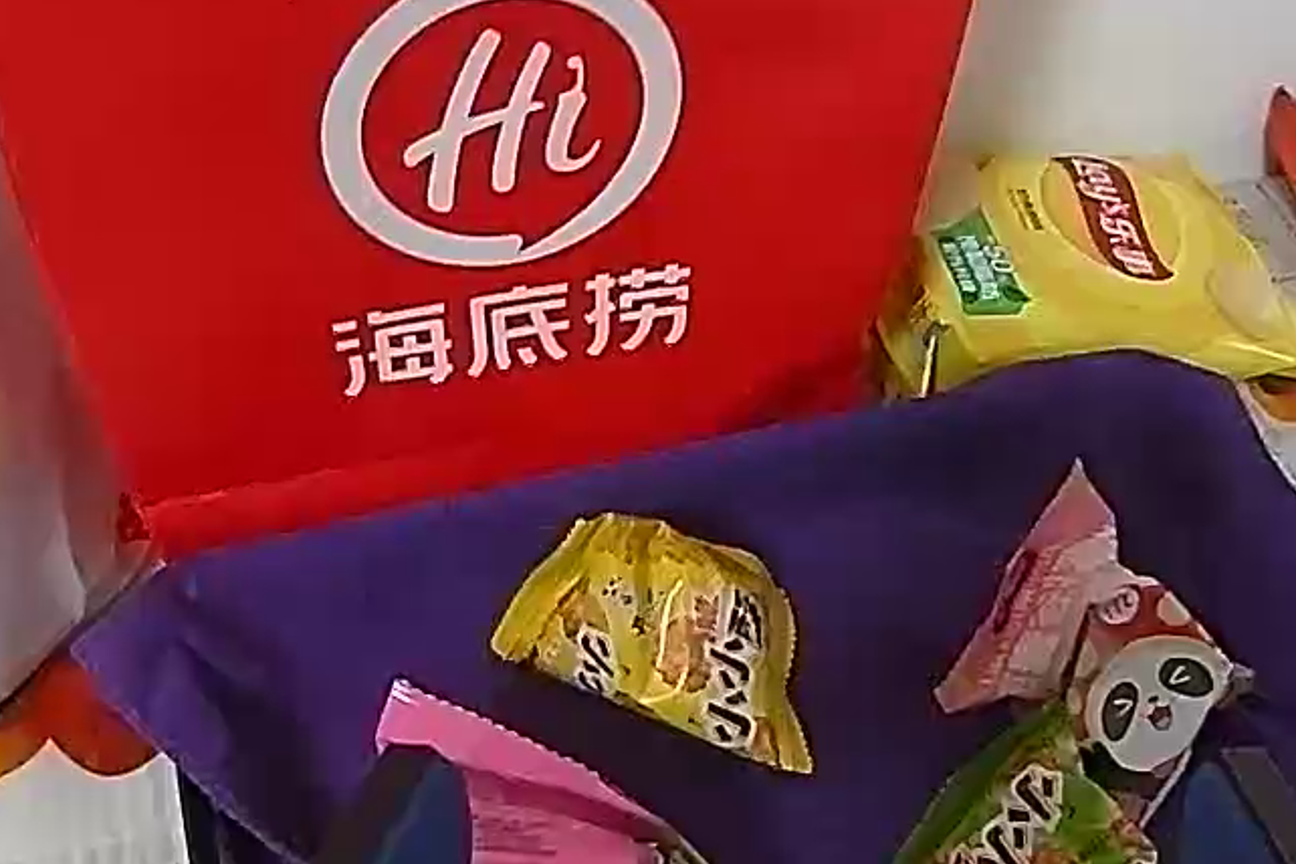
Operator: Assess: is the yellow snack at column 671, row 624 narrow enough for a finger spread of 2cm? Write 1 for yes and 0 for no.
Robot: 0
Operator: Which way, left or right, should the yellow snack be dragged across the image to reach the purple cloth at column 257, row 661?
Robot: left
